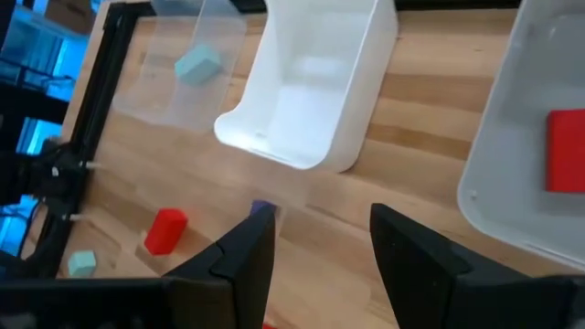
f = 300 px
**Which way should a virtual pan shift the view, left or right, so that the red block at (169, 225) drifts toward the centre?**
left

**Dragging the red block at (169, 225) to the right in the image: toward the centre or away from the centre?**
toward the centre

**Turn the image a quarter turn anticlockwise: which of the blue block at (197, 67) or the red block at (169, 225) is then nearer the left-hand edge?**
the blue block

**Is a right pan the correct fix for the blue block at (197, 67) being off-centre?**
no

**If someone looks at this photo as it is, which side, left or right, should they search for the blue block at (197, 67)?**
left

